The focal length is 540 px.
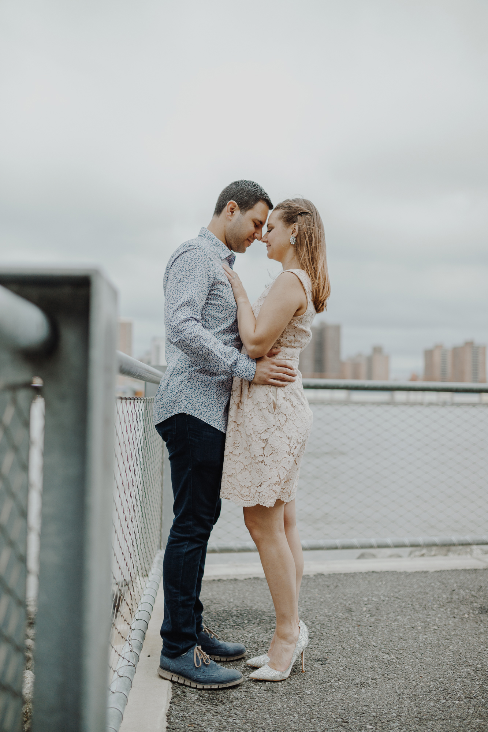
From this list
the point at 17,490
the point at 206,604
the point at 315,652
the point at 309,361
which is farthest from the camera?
the point at 309,361

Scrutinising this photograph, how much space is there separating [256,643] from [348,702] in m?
0.60

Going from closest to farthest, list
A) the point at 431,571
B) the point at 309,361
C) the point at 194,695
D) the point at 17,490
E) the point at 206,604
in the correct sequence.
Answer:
the point at 17,490 < the point at 194,695 < the point at 206,604 < the point at 431,571 < the point at 309,361

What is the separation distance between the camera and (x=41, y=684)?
596mm

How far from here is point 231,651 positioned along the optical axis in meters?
2.29

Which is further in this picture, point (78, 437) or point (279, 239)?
point (279, 239)

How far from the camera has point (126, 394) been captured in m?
2.07

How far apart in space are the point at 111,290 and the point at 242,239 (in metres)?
1.75

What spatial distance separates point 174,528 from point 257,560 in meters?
2.64

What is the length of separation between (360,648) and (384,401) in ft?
6.19

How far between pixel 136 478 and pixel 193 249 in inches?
39.5

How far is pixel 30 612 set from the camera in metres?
2.37

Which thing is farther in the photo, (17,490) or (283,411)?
(283,411)

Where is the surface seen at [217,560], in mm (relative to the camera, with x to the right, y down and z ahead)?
(-239, 1767, 4887)

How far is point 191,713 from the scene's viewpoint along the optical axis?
73.9 inches

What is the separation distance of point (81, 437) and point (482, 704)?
207 centimetres

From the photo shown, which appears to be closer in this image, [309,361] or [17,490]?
[17,490]

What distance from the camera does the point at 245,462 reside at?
212cm

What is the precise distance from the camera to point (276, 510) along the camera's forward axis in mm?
2176

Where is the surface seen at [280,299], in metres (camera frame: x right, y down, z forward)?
(0.14, -0.26, 2.14)

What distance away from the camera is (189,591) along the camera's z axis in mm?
2061

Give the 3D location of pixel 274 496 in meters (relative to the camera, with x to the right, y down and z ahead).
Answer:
(0.12, 0.51, 2.11)

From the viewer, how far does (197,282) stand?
2.07 m
